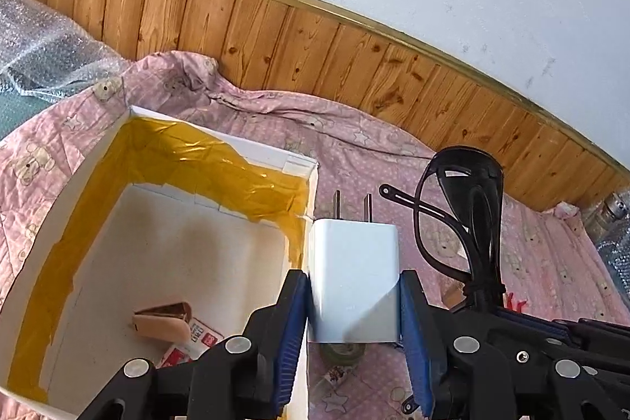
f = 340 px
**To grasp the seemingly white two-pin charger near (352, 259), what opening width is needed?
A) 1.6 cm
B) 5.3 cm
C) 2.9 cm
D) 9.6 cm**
C

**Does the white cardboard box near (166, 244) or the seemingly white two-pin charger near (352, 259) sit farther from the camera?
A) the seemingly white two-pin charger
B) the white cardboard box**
B

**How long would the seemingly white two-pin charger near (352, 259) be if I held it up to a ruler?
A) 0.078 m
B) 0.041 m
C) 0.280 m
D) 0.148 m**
B

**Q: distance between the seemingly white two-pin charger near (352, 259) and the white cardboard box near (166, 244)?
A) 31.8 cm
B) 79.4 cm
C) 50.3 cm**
A

